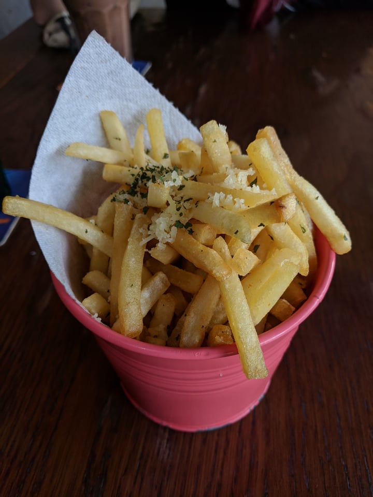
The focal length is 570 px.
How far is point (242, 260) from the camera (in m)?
0.208
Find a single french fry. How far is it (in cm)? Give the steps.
Pixel: (241, 320)
Endpoints: (218, 237), (257, 377)
Size in the image = √((257 − 218)² + (377 − 237)²) = 145 px
Actual size ≈ 5.1 cm
Distance = focal length × actual size / size in the image = 570 × 5.1 / 145 = 20.0 cm
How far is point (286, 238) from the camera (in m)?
0.219
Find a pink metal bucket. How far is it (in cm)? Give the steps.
Pixel: (201, 368)
Endpoints: (122, 387), (321, 300)
Size in the image = √((321 − 122)² + (387 − 300)²) = 217 px
Actual size ≈ 8.7 cm
Distance = focal length × actual size / size in the image = 570 × 8.7 / 217 = 22.9 cm
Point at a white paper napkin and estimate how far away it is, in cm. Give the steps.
Pixel: (85, 125)
Endpoints: (49, 267), (120, 56)
Size in the image = √((120 − 49)² + (267 − 56)²) = 223 px
Actual size ≈ 10.4 cm
Distance = focal length × actual size / size in the image = 570 × 10.4 / 223 = 26.6 cm
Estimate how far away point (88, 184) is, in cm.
27.7
